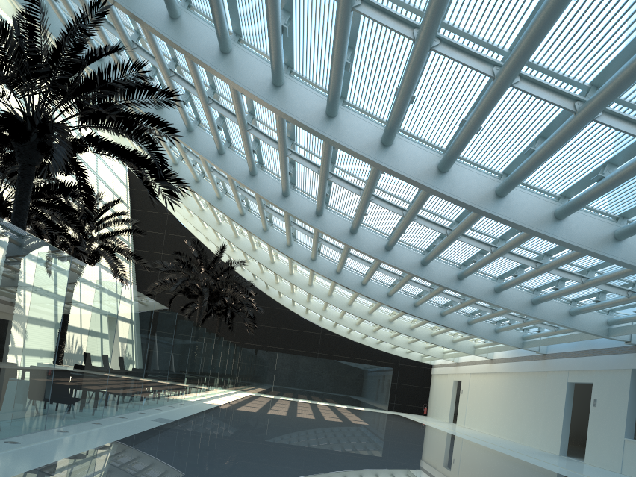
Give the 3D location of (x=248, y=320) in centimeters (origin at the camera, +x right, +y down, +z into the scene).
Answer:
(-395, 467, 3687)

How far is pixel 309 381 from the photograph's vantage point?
1514 inches

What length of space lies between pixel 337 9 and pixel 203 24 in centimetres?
370

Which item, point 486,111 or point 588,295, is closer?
point 486,111

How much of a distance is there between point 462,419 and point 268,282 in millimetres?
12133

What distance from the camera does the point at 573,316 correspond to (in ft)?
52.5

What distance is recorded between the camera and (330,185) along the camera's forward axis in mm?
14992

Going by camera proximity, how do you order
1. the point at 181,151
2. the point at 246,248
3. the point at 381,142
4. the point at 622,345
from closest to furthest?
the point at 381,142
the point at 622,345
the point at 181,151
the point at 246,248

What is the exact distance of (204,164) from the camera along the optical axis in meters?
19.1

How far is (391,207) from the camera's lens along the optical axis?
44.0ft

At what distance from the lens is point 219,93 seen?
542 inches

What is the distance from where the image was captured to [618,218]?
10.3 m

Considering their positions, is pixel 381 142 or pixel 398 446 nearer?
pixel 381 142

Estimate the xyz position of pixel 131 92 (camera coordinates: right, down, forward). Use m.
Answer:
(-3.00, -2.32, 10.93)

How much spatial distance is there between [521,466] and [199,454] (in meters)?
8.34

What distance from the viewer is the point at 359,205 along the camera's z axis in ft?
45.7

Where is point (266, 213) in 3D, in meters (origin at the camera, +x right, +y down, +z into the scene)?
(-1.65, -0.78, 21.06)

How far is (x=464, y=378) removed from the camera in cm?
3194

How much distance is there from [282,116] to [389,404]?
31825 millimetres

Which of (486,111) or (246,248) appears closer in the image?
(486,111)

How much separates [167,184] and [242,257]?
24087 mm

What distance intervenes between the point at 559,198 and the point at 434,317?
12040 mm

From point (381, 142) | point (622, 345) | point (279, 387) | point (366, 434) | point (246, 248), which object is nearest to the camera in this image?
point (381, 142)
